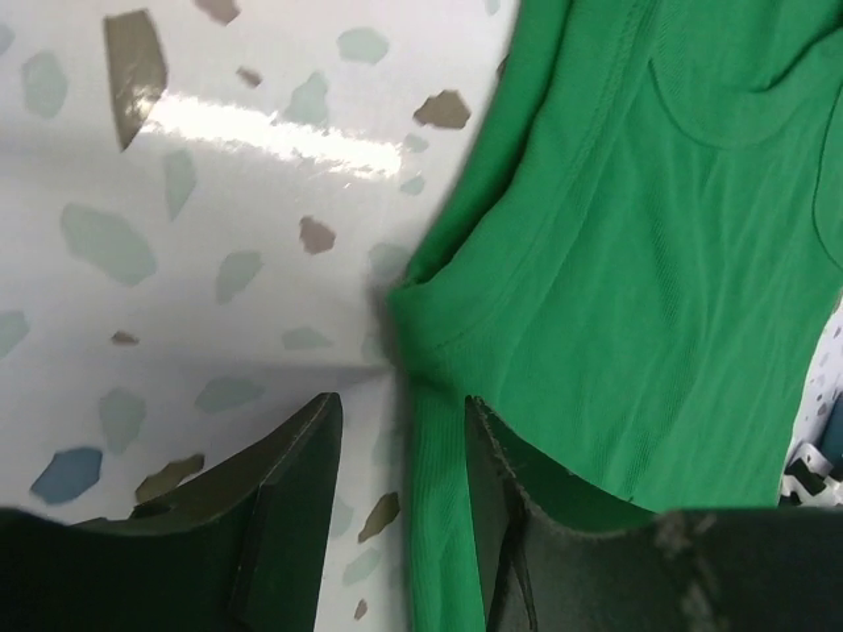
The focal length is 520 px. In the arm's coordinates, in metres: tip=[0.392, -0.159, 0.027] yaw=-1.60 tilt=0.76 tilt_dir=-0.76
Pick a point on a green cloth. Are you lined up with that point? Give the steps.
Green cloth: pixel (625, 277)
Going straight down, the gripper lands at: (375, 384)
Gap right in the image ~ 0.113 m
Gap up in the image ~ 0.023 m
Image right, in the arm's axes = (cos(yaw), sin(yaw)) = (cos(-1.60), sin(-1.60)) = (-0.029, -1.000)
Image up, in the arm's axes = (-sin(yaw), cos(yaw)) = (1.000, -0.029)
Move = gap right * image right + gap up * image up = 0.113 * (-0.029, -1.000) + 0.023 * (1.000, -0.029) = (0.020, -0.114) m
Target = tip + move = (0.392, -0.159) + (0.020, -0.114) = (0.412, -0.273) m
Distance to move = sqrt(0.020**2 + (-0.114)**2) = 0.116 m
Lined up (within 0.02 m)? 0.116 >= 0.02, so no
